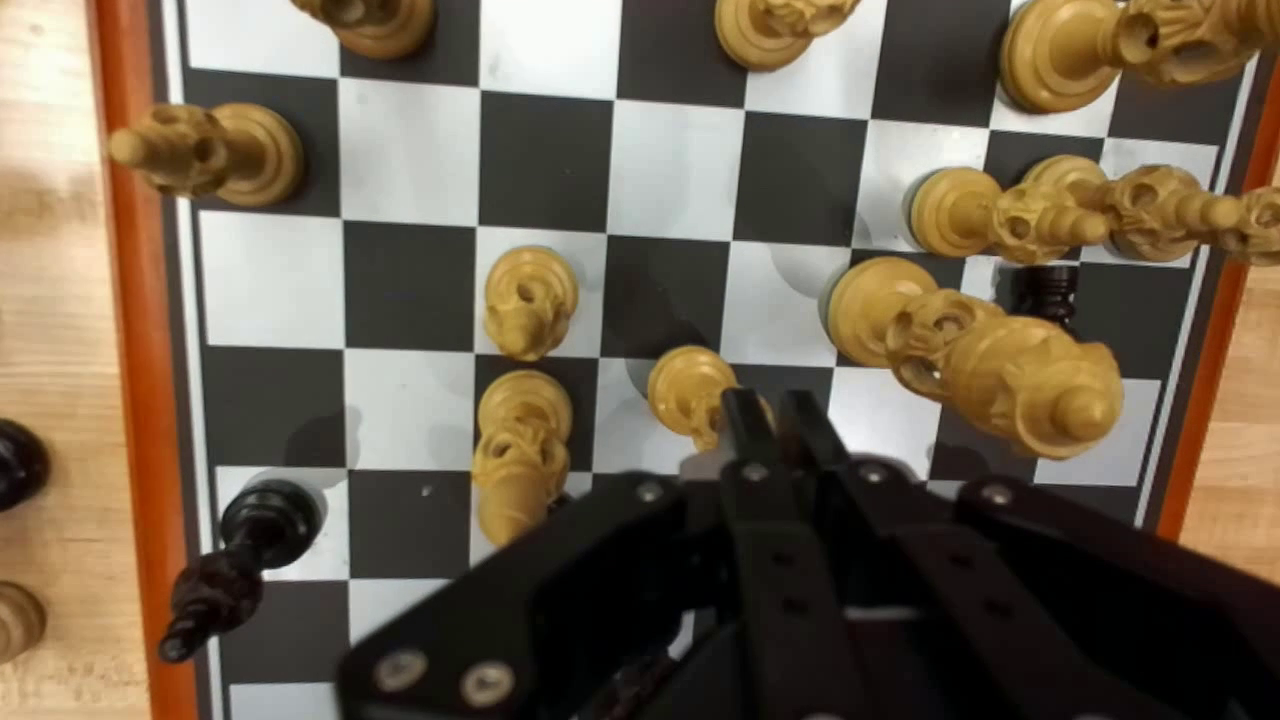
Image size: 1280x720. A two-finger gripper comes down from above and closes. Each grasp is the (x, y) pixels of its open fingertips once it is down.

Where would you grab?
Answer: [[176, 526], [291, 621]]

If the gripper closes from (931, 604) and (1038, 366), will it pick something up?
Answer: No

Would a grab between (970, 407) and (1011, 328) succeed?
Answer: No

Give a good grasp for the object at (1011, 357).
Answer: [[938, 463], [1045, 267]]

